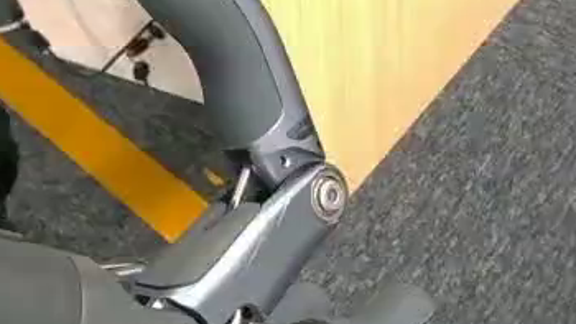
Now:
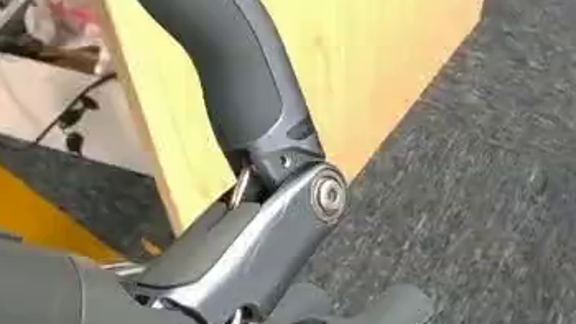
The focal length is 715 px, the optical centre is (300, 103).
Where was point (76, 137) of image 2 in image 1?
[143, 66]
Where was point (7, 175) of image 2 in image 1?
[76, 102]
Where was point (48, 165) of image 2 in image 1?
[115, 93]
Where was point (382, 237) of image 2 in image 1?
[444, 177]
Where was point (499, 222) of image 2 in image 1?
[565, 167]
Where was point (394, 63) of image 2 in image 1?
[465, 0]
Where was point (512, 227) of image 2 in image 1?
out of view
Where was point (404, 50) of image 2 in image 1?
out of view
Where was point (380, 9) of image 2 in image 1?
out of view
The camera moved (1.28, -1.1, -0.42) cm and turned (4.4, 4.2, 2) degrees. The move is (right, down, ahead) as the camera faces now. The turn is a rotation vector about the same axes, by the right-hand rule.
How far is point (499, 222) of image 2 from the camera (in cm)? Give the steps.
In image 1: (565, 167)
Lens distortion: small
Corrected for the turn = (565, 167) rotated by (-4.4, -4.2, -2) degrees = (512, 212)
Shift in x = 512 − 499 = 13 px
Pixels from centre = 512 − 300 = 212 px
Depth = (focal length × move right − pixels from centre × move ahead) ÷ shift = (715 × 1.28 − 212 × (-0.42)) ÷ 13 = (915.2 − (-89.04)) ÷ 13 = 1004.24 ÷ 13 = 77.2 cm
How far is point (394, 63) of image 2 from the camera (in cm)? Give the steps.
In image 1: (465, 0)
Lens distortion: small
Corrected for the turn = (465, 0) rotated by (-4.4, -4.2, -2) degrees = (407, 52)
Shift in x = 407 − 394 = 13 px
Pixels from centre = 407 − 300 = 107 px
Depth = (focal length × move right − pixels from centre × move ahead) ÷ shift = (715 × 1.28 − 107 × (-0.42)) ÷ 13 = (915.2 − (-44.94)) ÷ 13 = 960.14 ÷ 13 = 73.9 cm
